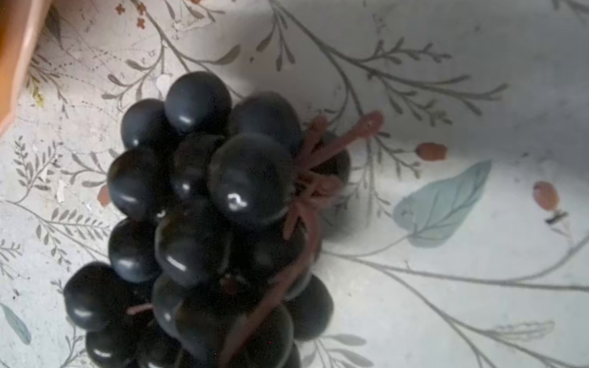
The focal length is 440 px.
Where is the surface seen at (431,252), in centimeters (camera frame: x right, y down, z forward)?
(4.1, 1.9, 15.5)

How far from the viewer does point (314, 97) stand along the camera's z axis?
149 mm

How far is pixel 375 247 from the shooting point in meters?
0.159

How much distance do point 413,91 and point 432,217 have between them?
0.038 m

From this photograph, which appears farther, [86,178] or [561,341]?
[86,178]

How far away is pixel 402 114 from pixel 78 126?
0.427 ft

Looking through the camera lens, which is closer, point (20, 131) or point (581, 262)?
point (581, 262)

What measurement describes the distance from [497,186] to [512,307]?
35 millimetres

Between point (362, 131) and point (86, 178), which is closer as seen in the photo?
point (362, 131)

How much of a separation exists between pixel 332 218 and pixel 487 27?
72 mm

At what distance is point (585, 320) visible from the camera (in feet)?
0.488

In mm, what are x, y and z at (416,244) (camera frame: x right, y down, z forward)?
(37, 17, 155)

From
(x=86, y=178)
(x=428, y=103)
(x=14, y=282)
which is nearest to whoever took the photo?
(x=428, y=103)

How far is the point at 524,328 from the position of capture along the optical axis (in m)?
0.154

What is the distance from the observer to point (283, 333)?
101mm

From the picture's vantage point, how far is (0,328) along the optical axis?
226mm

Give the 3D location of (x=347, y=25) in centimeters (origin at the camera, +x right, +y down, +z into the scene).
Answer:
(1.6, -4.8, 14.0)

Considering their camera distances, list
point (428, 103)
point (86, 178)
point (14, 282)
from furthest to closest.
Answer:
point (14, 282) > point (86, 178) > point (428, 103)

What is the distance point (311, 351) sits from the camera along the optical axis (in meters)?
0.177

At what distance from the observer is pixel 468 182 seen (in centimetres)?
14.5

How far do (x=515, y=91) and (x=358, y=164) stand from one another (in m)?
0.048

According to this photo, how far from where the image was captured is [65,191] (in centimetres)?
19.0

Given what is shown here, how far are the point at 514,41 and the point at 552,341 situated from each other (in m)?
0.083
